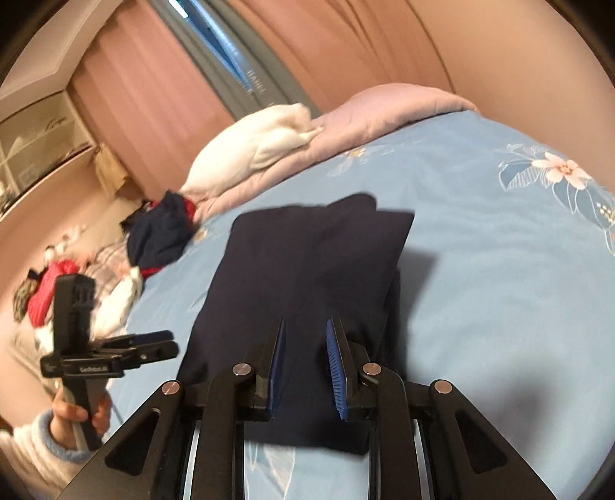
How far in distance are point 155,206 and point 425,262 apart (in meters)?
0.82

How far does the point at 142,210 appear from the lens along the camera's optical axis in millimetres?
1056

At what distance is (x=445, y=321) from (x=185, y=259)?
2.161ft

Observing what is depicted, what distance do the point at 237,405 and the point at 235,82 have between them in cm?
127.3

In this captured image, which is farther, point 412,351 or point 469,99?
point 469,99

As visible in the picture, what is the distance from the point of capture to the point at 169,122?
94.2 centimetres

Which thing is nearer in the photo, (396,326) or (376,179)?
(396,326)

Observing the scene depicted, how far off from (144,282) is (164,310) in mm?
348

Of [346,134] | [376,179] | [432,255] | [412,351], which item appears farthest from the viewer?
[346,134]

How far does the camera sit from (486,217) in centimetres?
22.4

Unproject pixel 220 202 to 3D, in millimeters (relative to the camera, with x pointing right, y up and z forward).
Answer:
(-290, 195, 733)

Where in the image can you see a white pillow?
(253, 146)

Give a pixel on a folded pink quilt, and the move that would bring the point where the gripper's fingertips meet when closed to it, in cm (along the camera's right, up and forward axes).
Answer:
(384,112), offset (22.3, 47.2, 43.7)

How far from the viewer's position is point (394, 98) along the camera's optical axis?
0.59 m

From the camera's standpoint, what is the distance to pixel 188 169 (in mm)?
1132

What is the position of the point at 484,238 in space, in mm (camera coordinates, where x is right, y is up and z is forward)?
(188, 24, 200)

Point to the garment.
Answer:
(307, 262)

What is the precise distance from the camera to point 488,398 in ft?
0.35

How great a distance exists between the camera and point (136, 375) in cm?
34.9

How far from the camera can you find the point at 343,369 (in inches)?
3.06
